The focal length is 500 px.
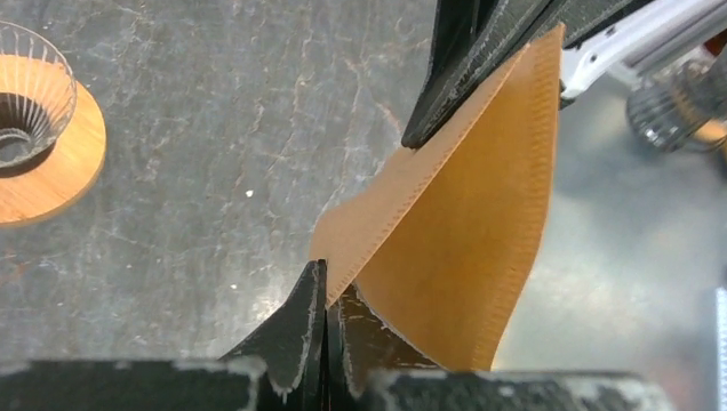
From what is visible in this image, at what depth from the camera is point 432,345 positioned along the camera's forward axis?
0.133 m

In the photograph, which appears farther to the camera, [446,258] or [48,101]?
[48,101]

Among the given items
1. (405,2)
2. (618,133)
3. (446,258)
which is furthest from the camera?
(618,133)

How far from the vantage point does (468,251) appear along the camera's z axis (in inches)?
5.14

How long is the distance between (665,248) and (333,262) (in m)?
0.734

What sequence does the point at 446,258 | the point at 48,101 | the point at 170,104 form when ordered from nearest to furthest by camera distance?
1. the point at 446,258
2. the point at 48,101
3. the point at 170,104

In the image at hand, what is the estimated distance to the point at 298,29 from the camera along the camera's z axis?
1.994 feet

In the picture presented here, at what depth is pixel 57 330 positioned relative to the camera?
39.6cm

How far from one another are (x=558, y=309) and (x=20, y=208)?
0.561m

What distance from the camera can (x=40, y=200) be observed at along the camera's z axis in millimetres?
294

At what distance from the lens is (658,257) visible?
710mm

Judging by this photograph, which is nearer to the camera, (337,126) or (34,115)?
(34,115)

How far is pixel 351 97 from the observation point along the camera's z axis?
60.1cm

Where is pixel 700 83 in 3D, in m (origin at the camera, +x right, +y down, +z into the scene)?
(0.463, -0.168, 0.707)

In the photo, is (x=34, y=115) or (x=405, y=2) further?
(x=405, y=2)

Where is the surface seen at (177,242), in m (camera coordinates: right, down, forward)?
(-0.177, 0.035, 0.460)

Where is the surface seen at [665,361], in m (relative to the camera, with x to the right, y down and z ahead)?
(0.383, 0.199, 0.647)

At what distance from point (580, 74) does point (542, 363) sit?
31.8 cm

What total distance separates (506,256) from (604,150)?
27.92 inches

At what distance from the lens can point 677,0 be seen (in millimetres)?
435

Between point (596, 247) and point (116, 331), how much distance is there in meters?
0.583

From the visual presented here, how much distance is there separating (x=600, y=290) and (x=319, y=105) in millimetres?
425

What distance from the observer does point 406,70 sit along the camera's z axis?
65.2 cm
